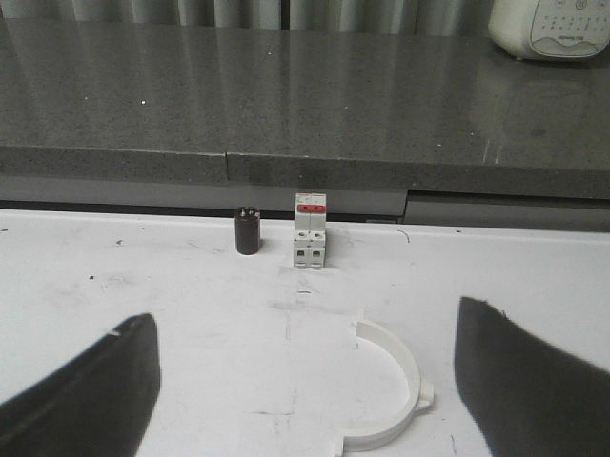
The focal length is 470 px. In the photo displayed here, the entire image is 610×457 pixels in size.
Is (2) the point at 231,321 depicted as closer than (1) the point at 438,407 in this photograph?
No

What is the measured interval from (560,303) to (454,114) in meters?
0.303

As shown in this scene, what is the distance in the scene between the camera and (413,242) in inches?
23.01

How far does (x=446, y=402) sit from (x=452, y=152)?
11.82 inches

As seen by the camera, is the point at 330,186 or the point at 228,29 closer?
the point at 330,186

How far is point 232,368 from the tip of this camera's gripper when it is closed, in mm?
330

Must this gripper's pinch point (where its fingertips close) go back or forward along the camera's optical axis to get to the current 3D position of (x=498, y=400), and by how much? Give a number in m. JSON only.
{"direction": "back", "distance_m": 0.019}

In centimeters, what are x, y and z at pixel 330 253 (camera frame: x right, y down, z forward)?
(3.4, 4.3, 56.1)

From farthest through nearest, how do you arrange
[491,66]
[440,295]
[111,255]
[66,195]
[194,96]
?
[491,66] → [194,96] → [66,195] → [111,255] → [440,295]

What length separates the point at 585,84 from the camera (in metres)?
0.806

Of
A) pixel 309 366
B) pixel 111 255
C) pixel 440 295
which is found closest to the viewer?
pixel 309 366

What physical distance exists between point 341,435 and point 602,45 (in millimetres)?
851

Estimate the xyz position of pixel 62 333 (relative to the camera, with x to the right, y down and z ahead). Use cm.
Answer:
(-22.8, 11.1, 45.1)

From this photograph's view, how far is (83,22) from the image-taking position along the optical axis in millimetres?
1085

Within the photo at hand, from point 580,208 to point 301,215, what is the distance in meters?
0.363

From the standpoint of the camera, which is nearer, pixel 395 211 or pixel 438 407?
pixel 438 407

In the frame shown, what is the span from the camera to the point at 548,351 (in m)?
0.089

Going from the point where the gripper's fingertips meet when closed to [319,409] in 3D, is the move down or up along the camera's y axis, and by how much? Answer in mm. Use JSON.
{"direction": "down", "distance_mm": 128}

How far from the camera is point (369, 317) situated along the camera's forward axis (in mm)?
479

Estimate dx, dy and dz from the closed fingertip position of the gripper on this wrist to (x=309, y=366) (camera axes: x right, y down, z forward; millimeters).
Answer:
(4, 103, 311)

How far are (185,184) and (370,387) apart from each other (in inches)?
13.25

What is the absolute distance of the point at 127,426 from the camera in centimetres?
9.8

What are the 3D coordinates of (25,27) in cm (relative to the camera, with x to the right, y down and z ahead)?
(-60.5, -41.7, 103.5)

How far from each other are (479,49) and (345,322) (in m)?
0.751

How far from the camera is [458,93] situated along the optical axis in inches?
29.63

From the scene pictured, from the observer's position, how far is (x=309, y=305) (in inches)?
19.31

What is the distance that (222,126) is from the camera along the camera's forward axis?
62.5 cm
